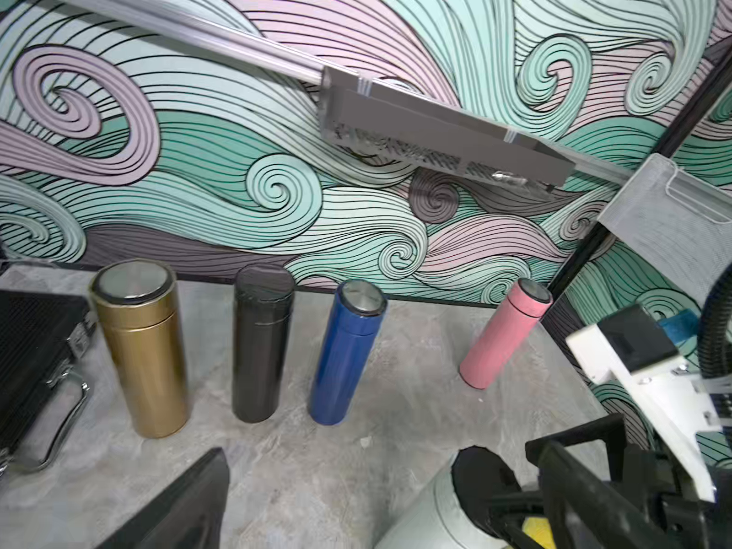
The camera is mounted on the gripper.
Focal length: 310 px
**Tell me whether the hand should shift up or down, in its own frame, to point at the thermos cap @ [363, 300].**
You'd move down.

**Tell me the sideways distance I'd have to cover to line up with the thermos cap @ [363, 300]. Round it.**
Probably 1 in to the left.

